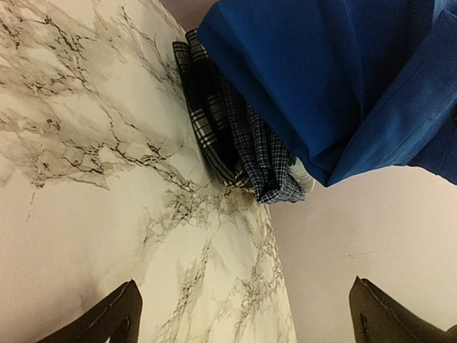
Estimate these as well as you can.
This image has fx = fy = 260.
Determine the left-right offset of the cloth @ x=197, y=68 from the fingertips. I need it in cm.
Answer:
Left by 5.3 cm
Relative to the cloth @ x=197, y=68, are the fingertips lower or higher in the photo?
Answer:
Lower
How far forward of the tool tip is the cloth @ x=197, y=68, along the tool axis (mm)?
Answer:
About 227 mm
